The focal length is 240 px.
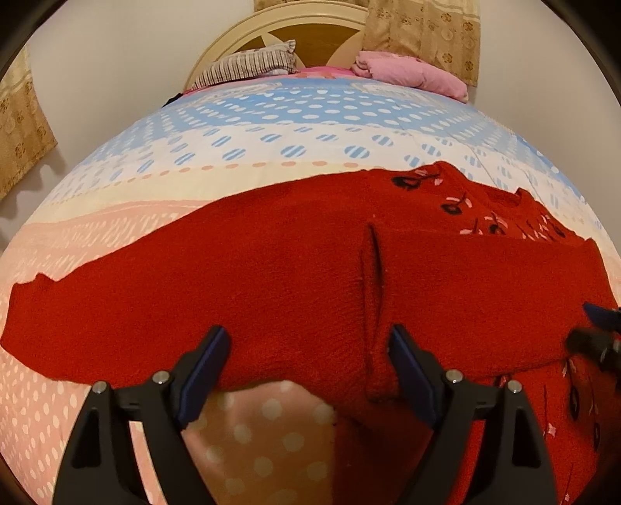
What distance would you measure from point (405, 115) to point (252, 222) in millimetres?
447

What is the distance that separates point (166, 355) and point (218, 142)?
0.294 m

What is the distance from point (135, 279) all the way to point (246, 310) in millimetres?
96

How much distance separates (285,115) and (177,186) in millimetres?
268

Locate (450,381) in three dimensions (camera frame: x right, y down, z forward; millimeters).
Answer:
(51, 40, 64)

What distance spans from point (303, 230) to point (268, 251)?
2.9 centimetres

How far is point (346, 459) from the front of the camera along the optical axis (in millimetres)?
76

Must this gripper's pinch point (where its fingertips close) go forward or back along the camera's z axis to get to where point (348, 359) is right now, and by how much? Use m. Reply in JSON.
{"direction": "back", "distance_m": 0.030}

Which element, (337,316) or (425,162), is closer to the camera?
(337,316)

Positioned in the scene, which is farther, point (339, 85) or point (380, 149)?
point (339, 85)

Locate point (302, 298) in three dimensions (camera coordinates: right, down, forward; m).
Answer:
(-0.001, 0.017, 0.124)

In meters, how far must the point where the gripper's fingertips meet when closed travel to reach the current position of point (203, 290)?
0.062

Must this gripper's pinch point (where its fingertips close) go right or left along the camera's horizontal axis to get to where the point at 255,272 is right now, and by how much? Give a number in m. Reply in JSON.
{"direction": "left", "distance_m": 0.028}

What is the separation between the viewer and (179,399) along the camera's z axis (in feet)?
0.197

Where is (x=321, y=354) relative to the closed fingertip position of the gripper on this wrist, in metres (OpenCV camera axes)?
(0.009, 0.006, -0.027)

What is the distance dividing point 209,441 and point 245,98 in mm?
745

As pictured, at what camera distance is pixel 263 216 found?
171mm

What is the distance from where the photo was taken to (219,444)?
0.270ft

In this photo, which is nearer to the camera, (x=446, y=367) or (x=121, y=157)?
(x=446, y=367)

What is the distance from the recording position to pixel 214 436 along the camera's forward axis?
8.5cm

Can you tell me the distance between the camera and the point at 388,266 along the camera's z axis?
134mm

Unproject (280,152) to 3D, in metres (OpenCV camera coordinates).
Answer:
(-0.027, -0.134, 0.257)

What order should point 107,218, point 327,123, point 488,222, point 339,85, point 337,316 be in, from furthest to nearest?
1. point 339,85
2. point 327,123
3. point 107,218
4. point 488,222
5. point 337,316

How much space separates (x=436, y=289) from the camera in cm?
12.3

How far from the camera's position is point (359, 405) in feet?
0.294

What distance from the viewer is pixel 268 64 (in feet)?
3.096

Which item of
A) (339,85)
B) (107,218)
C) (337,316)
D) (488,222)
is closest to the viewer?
(337,316)
